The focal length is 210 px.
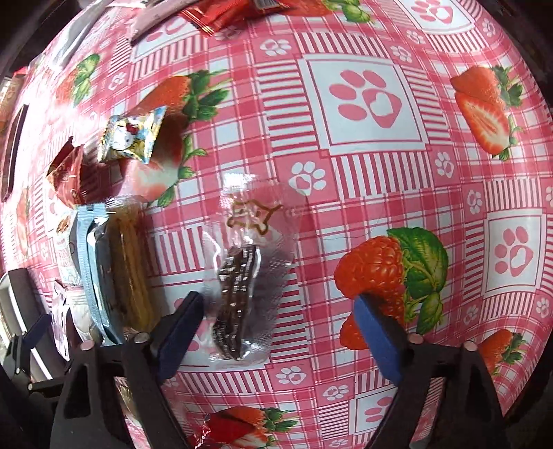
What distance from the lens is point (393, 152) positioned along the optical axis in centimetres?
11.1

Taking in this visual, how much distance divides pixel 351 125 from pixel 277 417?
0.231 m

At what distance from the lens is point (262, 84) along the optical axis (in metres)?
0.109

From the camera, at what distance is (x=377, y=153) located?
0.111 meters

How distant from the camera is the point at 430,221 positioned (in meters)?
0.114

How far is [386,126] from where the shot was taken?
0.356 ft

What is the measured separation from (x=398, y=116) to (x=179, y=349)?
0.576 ft

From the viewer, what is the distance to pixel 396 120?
0.352 feet

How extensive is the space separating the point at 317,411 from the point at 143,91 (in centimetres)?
29.3

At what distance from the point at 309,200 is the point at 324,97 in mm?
66

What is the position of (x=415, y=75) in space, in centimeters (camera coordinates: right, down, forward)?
(10.2, -12.0, 10.1)

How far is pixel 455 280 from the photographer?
11.8 centimetres

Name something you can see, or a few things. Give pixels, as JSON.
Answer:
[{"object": "blue bar", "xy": [93, 269]}, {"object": "Hello Kitty candy", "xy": [131, 137]}]

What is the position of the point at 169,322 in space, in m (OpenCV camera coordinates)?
(-0.046, 0.037, 0.077)

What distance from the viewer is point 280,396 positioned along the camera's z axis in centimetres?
13.3
